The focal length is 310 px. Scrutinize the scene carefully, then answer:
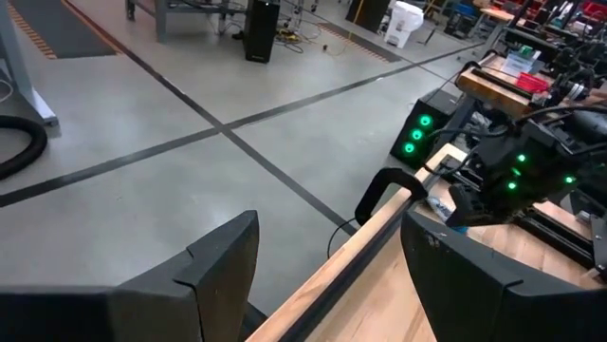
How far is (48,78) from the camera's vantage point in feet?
6.745

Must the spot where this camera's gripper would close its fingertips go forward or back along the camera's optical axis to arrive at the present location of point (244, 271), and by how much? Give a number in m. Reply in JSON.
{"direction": "back", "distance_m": 0.023}

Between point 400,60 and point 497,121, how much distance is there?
2398mm

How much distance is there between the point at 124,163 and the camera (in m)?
1.643

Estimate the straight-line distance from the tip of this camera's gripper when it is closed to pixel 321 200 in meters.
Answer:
1.746

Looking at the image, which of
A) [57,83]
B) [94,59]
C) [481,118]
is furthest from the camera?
[481,118]

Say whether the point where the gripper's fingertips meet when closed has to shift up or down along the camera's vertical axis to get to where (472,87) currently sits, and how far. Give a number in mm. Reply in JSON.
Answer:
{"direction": "up", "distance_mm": 439}

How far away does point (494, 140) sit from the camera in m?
0.432

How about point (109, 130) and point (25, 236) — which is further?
point (109, 130)

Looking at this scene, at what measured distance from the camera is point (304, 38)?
4230 millimetres

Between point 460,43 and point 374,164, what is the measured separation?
5.831 m

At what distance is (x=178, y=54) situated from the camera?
112.75 inches

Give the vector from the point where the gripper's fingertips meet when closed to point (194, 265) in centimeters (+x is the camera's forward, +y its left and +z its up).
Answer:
(-4.4, 3.4, -0.1)

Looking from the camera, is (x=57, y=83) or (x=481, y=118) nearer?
(x=57, y=83)

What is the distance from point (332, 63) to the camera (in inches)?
148.79

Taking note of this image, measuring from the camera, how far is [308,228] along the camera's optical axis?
1.652 m

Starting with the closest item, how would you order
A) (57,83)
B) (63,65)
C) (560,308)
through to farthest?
(560,308), (57,83), (63,65)

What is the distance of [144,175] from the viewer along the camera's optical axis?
1623 millimetres

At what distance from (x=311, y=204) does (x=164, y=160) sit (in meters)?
0.882

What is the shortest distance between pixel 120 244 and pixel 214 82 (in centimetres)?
173.9

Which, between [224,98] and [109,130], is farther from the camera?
[224,98]

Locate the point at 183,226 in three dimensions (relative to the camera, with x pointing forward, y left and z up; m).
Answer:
(1.441, 0.573, -0.248)

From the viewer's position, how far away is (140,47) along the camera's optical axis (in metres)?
2.758

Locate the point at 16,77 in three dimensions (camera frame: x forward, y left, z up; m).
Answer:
(1.697, 1.611, 0.536)

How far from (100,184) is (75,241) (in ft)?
1.127

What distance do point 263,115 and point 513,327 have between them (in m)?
2.442

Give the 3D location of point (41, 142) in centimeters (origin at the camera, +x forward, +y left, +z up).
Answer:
(153.6, 133.7, 16.0)
